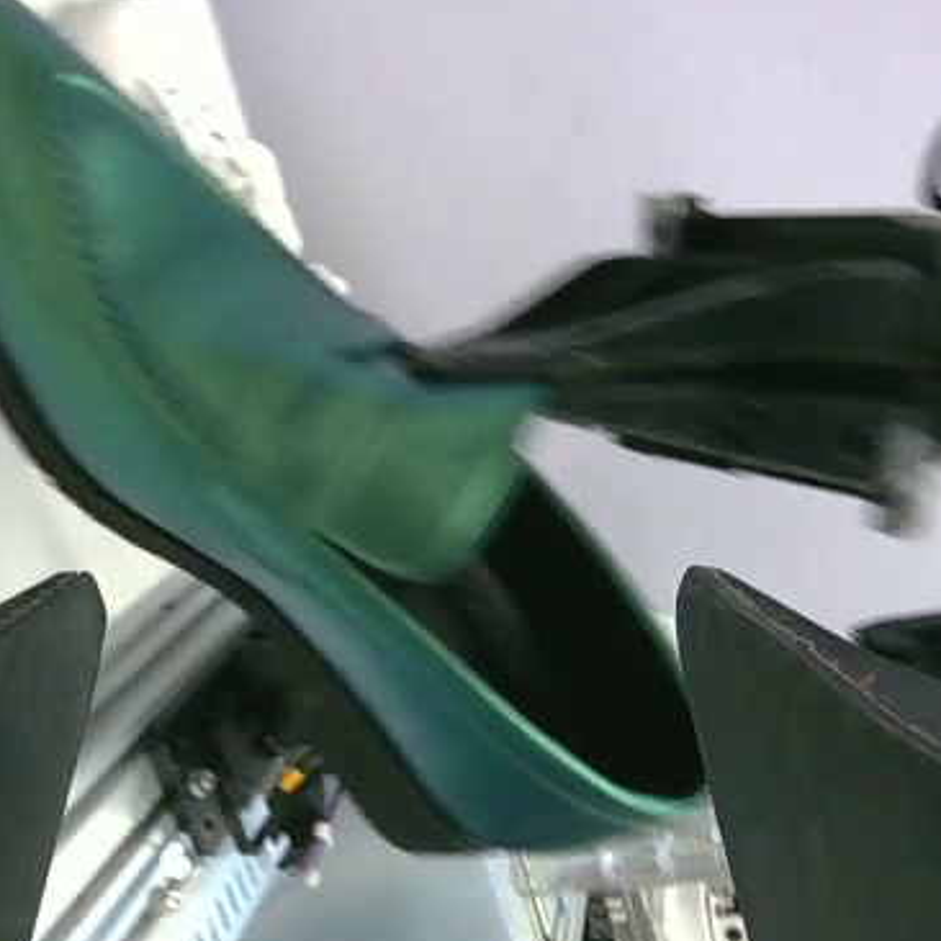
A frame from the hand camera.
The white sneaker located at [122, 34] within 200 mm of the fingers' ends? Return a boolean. false
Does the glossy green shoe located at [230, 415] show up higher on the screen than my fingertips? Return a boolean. true
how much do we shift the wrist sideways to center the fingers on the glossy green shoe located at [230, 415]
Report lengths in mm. left 37
